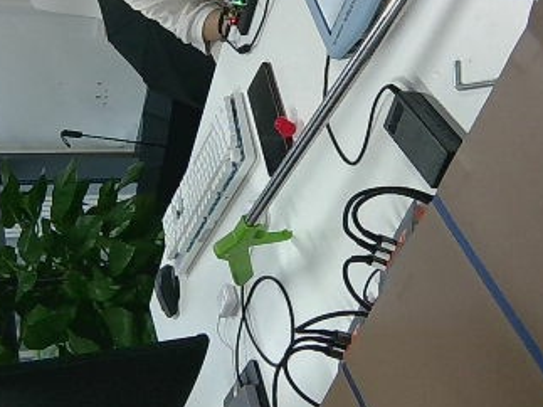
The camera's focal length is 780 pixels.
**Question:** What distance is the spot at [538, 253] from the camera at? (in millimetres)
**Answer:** Roughly 562 millimetres.

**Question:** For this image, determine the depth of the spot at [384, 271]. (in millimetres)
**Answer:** Roughly 827 millimetres.

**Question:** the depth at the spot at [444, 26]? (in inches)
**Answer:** Roughly 30.1 inches.

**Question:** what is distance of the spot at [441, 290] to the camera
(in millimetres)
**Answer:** Roughly 668 millimetres.

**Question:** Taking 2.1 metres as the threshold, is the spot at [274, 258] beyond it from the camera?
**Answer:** No.

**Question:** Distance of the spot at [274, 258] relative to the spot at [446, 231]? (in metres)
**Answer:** Roughly 0.512 metres.

